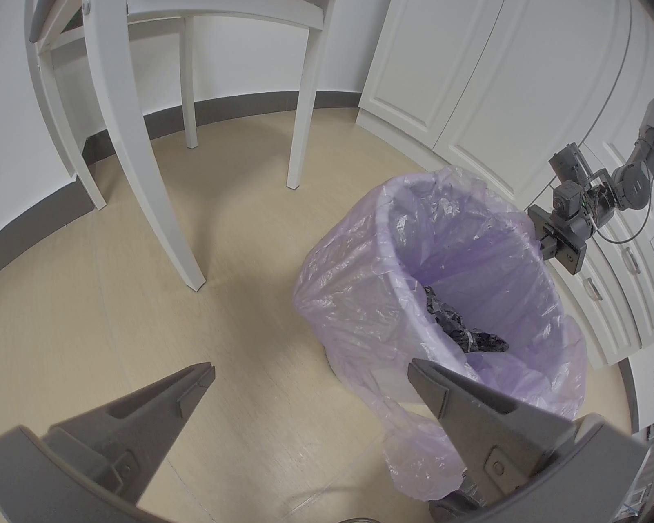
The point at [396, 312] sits 10 centimetres from the camera.
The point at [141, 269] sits 30 centimetres from the camera.
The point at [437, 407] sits 6 centimetres from the camera.
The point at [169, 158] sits 48 centimetres from the camera.
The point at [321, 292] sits 12 centimetres from the camera.
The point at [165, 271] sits 31 centimetres from the camera.
